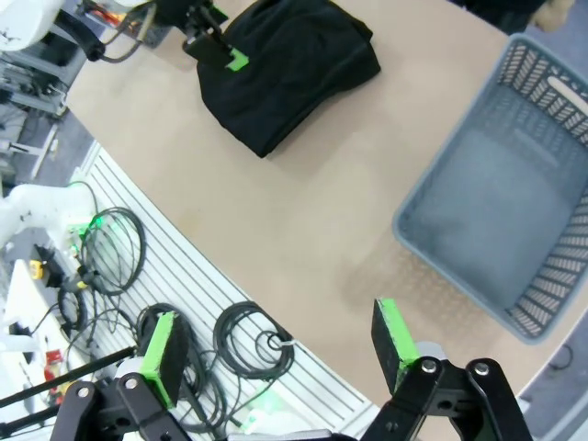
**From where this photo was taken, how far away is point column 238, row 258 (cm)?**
around 53.1 cm

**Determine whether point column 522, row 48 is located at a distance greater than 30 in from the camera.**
no

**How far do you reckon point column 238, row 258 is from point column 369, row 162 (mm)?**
around 253 mm

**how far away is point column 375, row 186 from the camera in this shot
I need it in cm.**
around 46.4 cm

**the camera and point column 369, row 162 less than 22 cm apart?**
no

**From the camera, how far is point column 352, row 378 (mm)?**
around 466 mm

